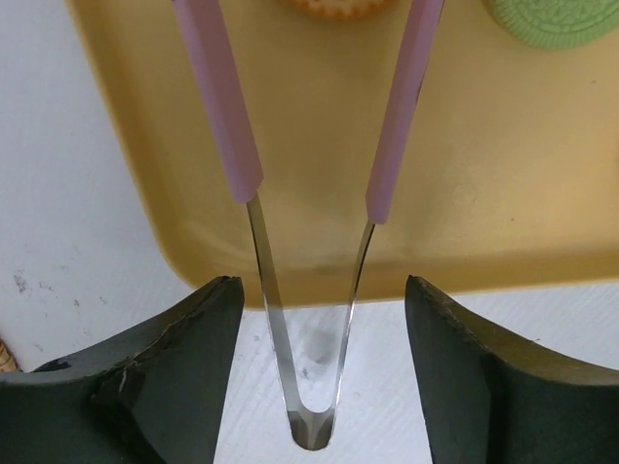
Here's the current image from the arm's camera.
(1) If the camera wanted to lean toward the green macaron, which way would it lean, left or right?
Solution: right
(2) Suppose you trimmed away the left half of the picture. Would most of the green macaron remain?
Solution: yes
